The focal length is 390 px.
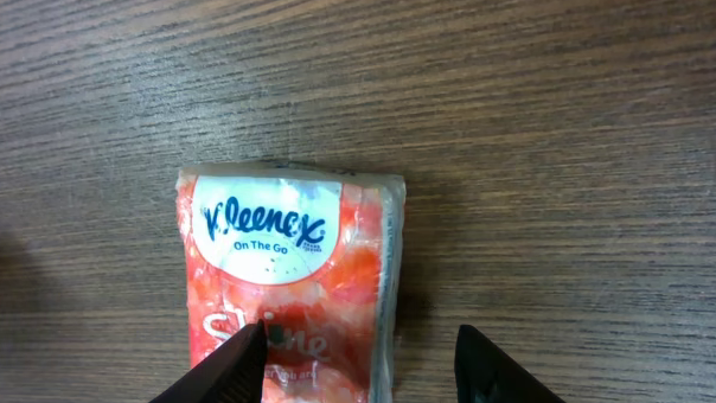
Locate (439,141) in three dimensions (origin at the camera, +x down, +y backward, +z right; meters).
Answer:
(-0.016, -0.101, 0.021)

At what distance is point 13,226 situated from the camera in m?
0.14

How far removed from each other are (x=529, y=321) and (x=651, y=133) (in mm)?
56

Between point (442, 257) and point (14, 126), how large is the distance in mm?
153

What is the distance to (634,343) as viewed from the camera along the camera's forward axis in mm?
98

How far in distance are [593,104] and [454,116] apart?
1.27 inches

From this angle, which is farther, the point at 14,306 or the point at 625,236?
the point at 14,306

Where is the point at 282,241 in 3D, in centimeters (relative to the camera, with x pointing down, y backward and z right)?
(0.9, -8.6, -1.7)

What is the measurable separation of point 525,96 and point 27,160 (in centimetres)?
16.5

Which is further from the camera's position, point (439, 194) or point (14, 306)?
point (14, 306)

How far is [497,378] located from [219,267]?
0.06 m

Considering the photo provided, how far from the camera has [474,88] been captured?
97 millimetres

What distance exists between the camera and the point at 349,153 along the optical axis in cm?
10.7

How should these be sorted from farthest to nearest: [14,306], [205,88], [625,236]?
[14,306] → [205,88] → [625,236]

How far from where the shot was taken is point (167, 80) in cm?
11.7

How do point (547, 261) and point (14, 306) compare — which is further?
point (14, 306)

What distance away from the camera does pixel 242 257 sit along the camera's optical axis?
0.293ft

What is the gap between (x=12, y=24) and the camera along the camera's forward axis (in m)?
0.13

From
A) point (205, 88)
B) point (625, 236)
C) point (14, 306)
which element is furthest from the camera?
point (14, 306)

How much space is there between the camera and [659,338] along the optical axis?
0.10 meters

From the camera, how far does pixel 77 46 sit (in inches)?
4.82

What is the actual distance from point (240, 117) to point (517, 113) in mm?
77

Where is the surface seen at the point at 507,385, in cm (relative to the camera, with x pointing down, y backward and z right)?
(3.1, -6.4, 2.5)
